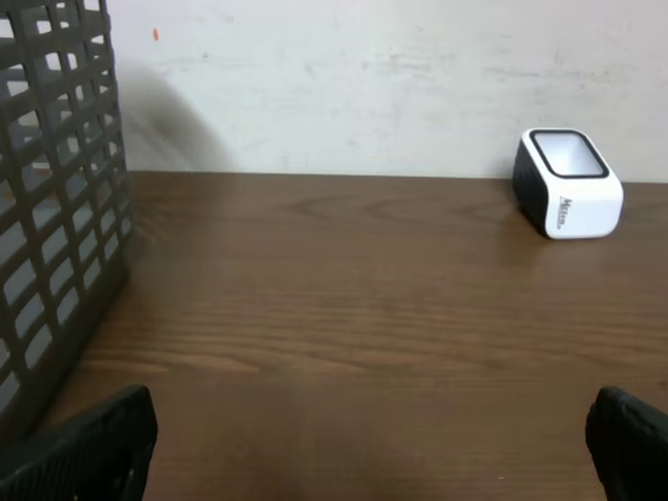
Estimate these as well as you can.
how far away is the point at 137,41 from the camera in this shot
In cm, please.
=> Approx. 53.7cm.
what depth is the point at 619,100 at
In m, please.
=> Approx. 0.552m.
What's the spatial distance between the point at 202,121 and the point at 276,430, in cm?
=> Approx. 42.9cm.
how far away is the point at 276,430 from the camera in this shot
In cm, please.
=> Approx. 28.3cm.
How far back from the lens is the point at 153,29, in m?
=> Approx. 0.530m.
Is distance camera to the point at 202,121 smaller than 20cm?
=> No.
